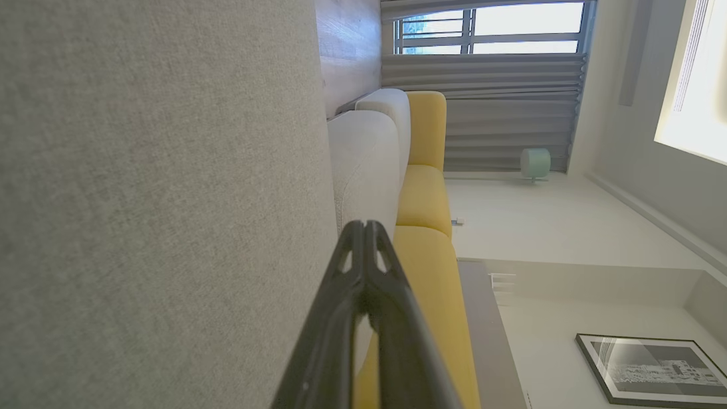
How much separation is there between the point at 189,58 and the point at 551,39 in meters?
4.05

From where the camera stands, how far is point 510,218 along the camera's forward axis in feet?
8.41

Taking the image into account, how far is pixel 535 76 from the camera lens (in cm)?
327.4

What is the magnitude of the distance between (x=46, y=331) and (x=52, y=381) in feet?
0.05

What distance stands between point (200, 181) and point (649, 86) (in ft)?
11.94

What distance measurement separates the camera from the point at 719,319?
1.70 meters

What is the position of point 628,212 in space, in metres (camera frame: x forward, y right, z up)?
(2.594, 2.158, -0.062)

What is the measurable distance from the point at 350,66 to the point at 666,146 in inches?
98.47

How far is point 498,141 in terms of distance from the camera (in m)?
3.55

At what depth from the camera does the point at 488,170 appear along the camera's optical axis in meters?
3.69

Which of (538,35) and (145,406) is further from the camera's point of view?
(538,35)

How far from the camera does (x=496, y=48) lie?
3376 millimetres

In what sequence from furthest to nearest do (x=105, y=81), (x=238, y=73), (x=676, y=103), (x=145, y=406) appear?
(x=676, y=103) → (x=238, y=73) → (x=145, y=406) → (x=105, y=81)

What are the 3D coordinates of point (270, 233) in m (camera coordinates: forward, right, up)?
(0.220, -0.063, -0.020)

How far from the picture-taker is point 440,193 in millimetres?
2267

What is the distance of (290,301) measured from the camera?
0.26 m

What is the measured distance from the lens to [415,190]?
222.1 centimetres

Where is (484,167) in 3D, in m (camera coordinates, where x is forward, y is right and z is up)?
(3.687, 1.372, 0.420)

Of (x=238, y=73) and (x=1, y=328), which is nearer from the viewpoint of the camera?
(x=1, y=328)

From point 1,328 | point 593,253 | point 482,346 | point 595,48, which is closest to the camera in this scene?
point 1,328

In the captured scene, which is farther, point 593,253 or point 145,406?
point 593,253

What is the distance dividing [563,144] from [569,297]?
209.5 centimetres

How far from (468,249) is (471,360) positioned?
3.849 feet
